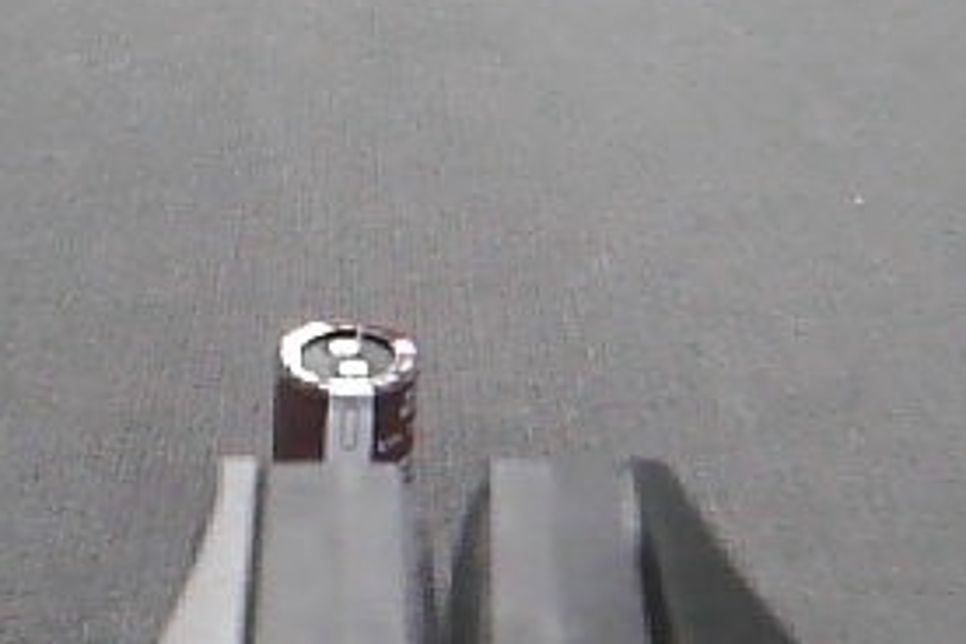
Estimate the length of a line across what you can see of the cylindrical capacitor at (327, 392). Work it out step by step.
Physical span ≈ 2.8 cm
Edge pixels: (278, 392), (414, 392)
Span in pixels = 414 - 278 = 136 px
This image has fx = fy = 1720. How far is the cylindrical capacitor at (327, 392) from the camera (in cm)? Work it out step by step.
Depth = focal length * physical span / span in pixels = 1720 * 2.8 / 136 = 35.4 cm
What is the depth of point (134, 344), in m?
0.426
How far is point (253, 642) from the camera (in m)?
0.093
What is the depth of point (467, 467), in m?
0.390
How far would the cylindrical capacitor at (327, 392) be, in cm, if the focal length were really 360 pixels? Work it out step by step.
Depth = focal length * physical span / span in pixels = 360 * 2.8 / 136 = 7.4 cm
